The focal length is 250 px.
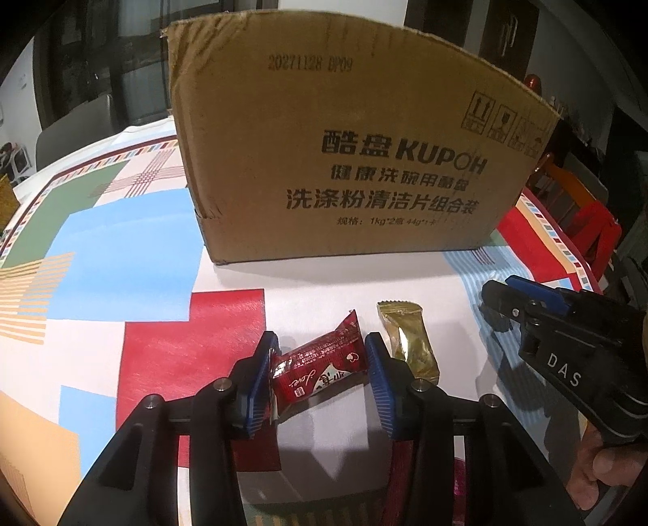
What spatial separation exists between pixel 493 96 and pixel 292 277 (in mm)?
162

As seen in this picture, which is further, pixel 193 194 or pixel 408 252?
pixel 408 252

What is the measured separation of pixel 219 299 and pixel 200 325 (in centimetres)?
2.1

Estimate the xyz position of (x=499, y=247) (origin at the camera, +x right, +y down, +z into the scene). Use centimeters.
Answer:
(18.5, -2.9, 20.9)

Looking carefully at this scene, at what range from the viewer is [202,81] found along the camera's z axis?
2.59 inches

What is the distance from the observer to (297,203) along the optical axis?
0.128 m

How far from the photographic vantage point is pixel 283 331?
0.136m

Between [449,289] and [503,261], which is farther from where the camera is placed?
[503,261]

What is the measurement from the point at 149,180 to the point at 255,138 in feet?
0.732

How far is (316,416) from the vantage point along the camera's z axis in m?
0.110

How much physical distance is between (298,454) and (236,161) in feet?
0.462

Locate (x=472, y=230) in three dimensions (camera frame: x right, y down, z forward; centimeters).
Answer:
(12.2, -3.6, 17.2)

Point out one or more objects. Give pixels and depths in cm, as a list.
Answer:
- red candy (318, 372): 9.9 cm

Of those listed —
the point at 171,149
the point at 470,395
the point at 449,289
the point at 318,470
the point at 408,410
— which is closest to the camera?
the point at 408,410

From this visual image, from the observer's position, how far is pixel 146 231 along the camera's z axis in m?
0.174

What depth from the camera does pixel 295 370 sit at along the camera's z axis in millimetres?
96

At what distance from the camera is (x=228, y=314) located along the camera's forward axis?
0.138m

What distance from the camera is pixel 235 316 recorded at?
0.138 meters
